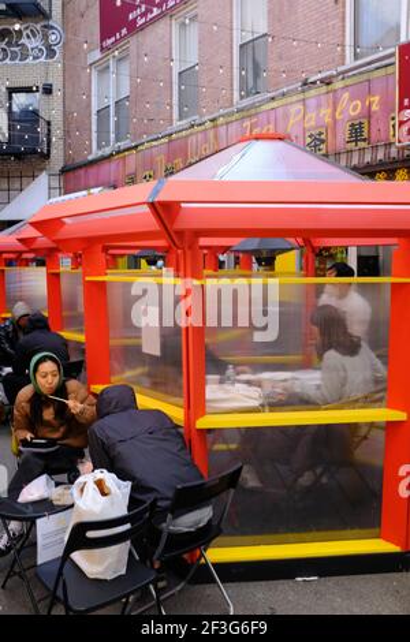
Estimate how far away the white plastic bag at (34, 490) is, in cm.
405.1
